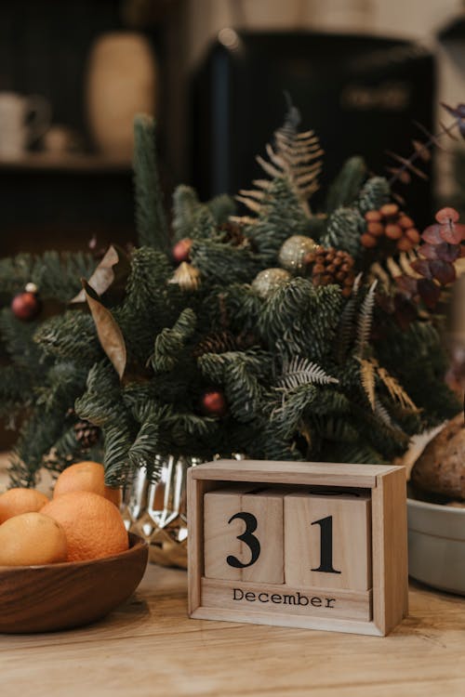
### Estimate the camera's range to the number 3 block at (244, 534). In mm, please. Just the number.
1013

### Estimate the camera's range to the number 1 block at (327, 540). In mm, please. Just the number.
986

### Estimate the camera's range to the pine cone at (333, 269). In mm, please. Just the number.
1100

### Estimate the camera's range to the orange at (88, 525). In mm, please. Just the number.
997

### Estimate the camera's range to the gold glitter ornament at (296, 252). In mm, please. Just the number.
1143

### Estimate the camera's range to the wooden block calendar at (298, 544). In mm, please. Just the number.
997

